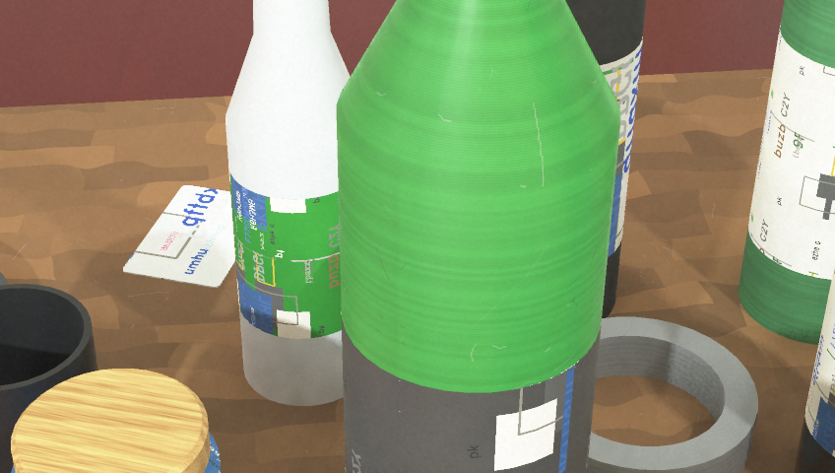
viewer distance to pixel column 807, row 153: 27.4 in.
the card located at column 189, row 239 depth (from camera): 32.1 in.
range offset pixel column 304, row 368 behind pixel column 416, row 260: 9.4 in.
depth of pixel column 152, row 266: 31.3 in.
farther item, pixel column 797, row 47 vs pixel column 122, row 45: Pixel column 122, row 45.
